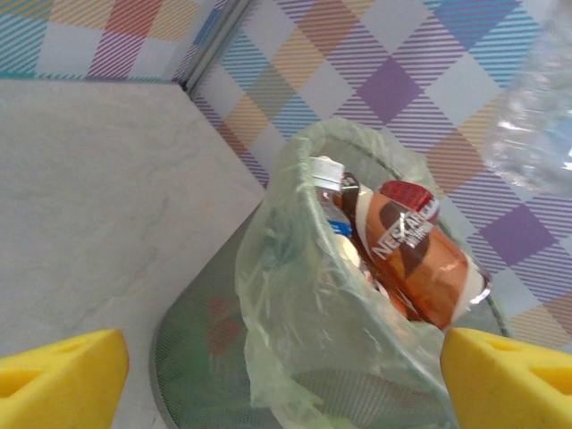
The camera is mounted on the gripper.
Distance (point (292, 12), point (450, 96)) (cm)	34.3
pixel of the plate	not in the image
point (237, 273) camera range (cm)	25.4
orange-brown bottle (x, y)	(411, 259)
